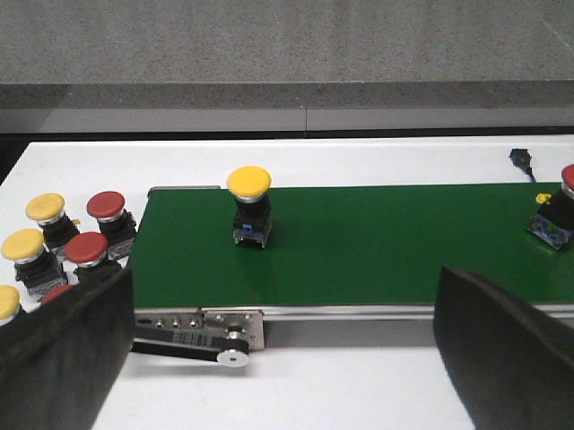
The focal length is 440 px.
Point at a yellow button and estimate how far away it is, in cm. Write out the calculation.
Position in the image: (249, 181)
Opposite edges: (228, 181), (270, 181)
Apparent size = 270 − 228 = 42 px
Physical size ≈ 3.7 cm
Depth = focal length × physical size ÷ apparent size = 440 × 3.7 ÷ 42 = 38.8 cm
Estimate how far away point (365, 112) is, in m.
0.626
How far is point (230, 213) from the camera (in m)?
0.454
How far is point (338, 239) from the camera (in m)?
0.426
